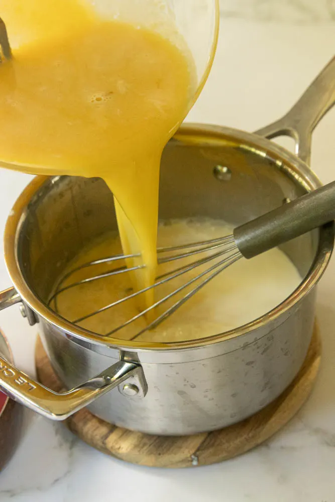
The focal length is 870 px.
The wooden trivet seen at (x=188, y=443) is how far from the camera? It's roughly 0.638 metres from the lens.
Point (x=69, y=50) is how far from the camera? It's roughly 0.603 metres from the lens.
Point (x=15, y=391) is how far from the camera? It's roughly 0.550 metres from the lens.
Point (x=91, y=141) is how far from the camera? It's roughly 0.572 metres from the lens.
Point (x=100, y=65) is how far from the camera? It's roughly 0.599 metres from the lens.
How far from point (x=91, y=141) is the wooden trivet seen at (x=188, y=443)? Estimated: 0.233 metres.
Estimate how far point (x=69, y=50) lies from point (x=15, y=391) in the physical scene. Around 0.235 metres, point to point.
